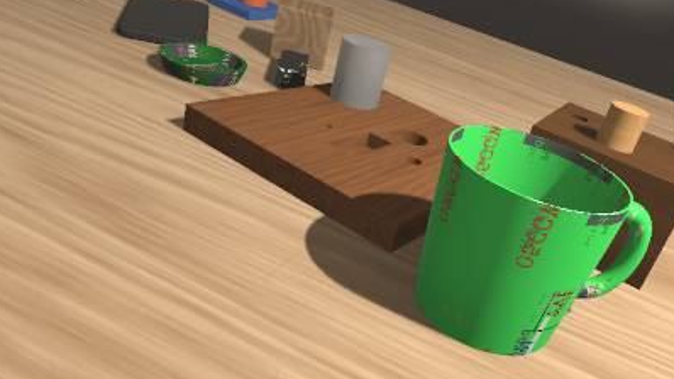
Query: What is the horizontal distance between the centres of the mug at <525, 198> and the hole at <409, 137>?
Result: 165 mm
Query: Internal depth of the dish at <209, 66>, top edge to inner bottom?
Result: 10 mm
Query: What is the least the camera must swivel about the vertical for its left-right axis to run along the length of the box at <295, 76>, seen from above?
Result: 90 degrees
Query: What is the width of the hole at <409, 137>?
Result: 27 mm
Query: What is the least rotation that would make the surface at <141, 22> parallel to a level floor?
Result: 1 degree
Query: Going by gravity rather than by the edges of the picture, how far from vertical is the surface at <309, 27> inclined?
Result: 0 degrees
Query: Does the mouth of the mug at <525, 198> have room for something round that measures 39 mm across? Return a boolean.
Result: true
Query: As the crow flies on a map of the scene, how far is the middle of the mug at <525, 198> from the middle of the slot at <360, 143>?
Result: 146 mm
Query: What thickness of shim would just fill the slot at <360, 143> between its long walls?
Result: 19 mm
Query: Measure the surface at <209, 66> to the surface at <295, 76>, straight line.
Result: 67 mm
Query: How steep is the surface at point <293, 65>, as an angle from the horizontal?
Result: 2 degrees
